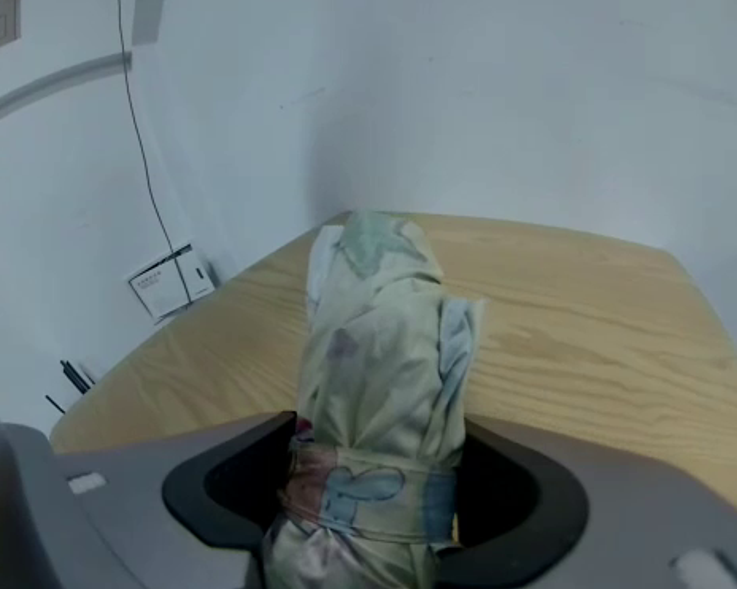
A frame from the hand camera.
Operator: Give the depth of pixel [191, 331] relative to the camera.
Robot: about 24.4cm
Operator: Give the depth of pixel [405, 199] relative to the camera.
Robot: about 41.7cm
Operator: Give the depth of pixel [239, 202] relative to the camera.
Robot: about 67.5cm
